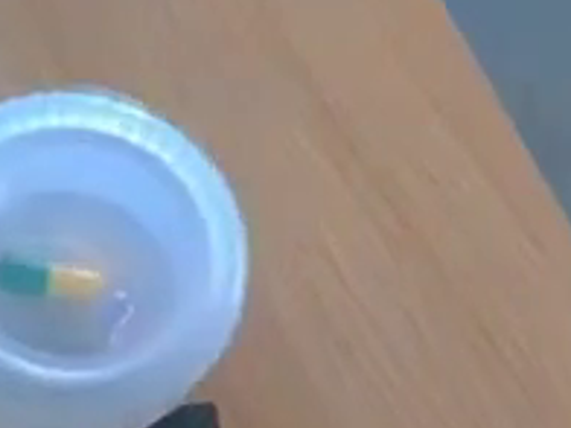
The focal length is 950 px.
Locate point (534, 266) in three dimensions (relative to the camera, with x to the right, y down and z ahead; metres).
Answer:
(0.048, 0.010, 0.178)

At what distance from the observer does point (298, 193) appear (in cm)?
16.8

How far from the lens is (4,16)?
16.2cm

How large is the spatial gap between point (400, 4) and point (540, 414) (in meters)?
0.084

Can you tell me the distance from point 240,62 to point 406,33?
3.5 centimetres

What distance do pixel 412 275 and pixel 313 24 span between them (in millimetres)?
51

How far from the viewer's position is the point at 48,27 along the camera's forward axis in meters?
0.163

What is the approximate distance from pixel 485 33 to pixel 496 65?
57 mm

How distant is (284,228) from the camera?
16.5 centimetres

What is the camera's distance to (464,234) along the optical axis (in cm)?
17.5

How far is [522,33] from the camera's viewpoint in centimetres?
151.5

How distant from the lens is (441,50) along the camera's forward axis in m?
0.187

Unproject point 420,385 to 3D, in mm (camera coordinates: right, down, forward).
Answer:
(24, 30, 163)

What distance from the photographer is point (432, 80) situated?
184mm

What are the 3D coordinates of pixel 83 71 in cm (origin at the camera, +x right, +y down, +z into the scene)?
(-3.3, -2.4, 16.3)

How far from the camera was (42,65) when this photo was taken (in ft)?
0.528
